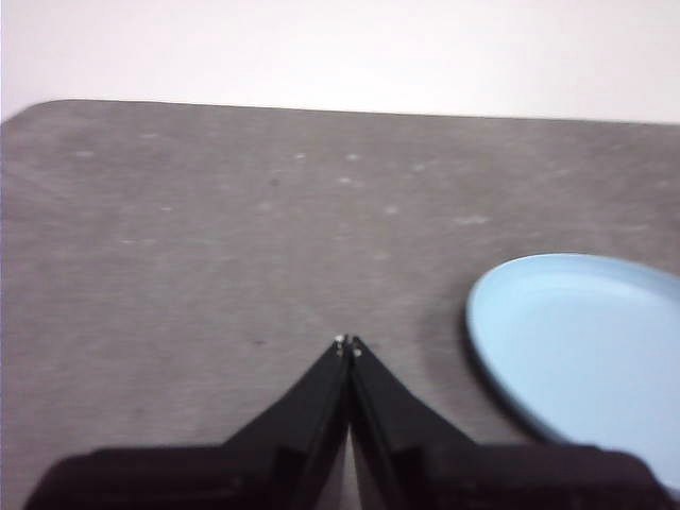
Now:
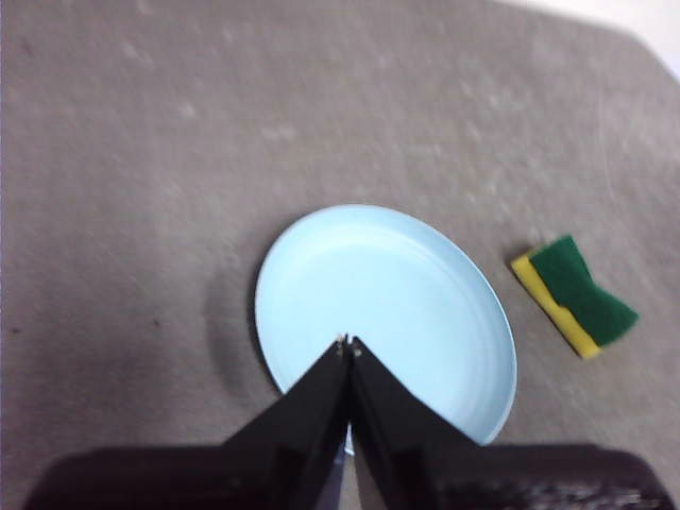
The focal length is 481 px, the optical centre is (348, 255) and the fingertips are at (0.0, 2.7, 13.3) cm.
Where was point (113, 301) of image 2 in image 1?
[337, 327]
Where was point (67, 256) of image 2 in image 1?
[300, 297]
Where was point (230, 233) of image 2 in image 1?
[435, 285]
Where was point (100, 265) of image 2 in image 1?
[326, 302]
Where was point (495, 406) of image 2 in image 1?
out of view
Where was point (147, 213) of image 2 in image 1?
[361, 271]
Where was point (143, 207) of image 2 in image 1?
[359, 268]
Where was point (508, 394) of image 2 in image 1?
out of view
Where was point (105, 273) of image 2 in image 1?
[331, 308]
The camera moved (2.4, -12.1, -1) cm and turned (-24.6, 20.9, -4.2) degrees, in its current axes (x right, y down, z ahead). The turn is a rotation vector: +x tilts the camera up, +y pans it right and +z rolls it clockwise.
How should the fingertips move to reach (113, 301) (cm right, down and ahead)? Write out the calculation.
Same point in image 1: (337, 327)
Lens distortion: small
Without the rotation = (337, 327) rotated by (24.6, -20.9, 4.2) degrees = (148, 103)
Disparity in y = 103 − 301 = -198 px
Pixels from centre = 103 − 255 = -152 px
Depth = (focal length × move down − pixels from centre × move ahead) / disparity = (481 × (-12.1) − (-152) × (-1)) / (-198) = (-5820.1 − 152) / (-198) = -5972.1 / (-198) = 30.2 cm
Right of the camera ≈ -14.6 cm
Down from the camera ≈ 2.8 cm
From the fingertips = (right, down, depth) − fingertips = (-14.6, 2.8, 30.2) − (0.0, 2.7, 13.3) = (-14.6, 0.1, 16.9) cm
Between the fingers? no
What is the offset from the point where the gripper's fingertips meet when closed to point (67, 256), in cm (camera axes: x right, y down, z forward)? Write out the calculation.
Same point in image 1: (300, 297)
Lens distortion: small
Without the rotation = (300, 297) rotated by (24.6, -20.9, 4.2) degrees = (100, 61)
Disparity in y = 61 − 256 = -195 px
Pixels from centre = 61 − 255 = -194 px
Depth = (focal length × move down − pixels from centre × move ahead) / disparity = (481 × (-12.1) − (-194) × (-1)) / (-195) = (-5820.1 − 194) / (-195) = -6014.1 / (-195) = 30.8 cm
Right of the camera ≈ -17.8 cm
Down from the camera ≈ 0.1 cm
From the fingertips = (right, down, depth) − fingertips = (-17.8, 0.1, 30.8) − (0.0, 2.7, 13.3) = (-17.8, -2.6, 17.5) cm
Between the fingers? no
